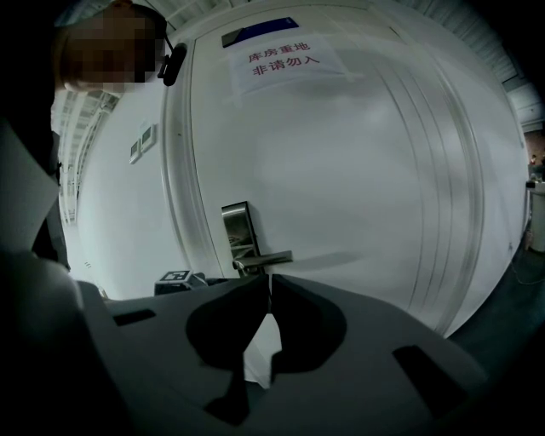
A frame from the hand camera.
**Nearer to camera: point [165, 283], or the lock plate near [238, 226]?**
Looks like point [165, 283].

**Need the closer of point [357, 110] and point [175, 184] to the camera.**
Point [357, 110], it seems.

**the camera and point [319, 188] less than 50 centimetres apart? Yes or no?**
Yes.

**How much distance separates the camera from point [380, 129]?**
The camera is 21.1 centimetres from point [380, 129].

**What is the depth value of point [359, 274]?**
It's about 27.2 centimetres away.

